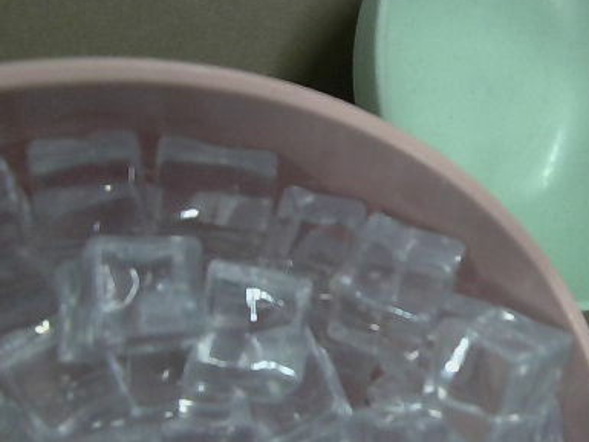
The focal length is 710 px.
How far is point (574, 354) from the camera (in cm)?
15.1
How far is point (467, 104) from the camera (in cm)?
24.1
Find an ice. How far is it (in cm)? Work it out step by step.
Pixel: (216, 187)
Edges: (161, 190), (271, 209)
Span in the image = sqrt((271 - 161)^2 + (209 - 190)^2) = 112 px
True span: about 2.3 cm
Depth = focal length * true span / span in the image = 710 * 2.3 / 112 = 14.6 cm
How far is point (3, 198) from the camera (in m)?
0.132
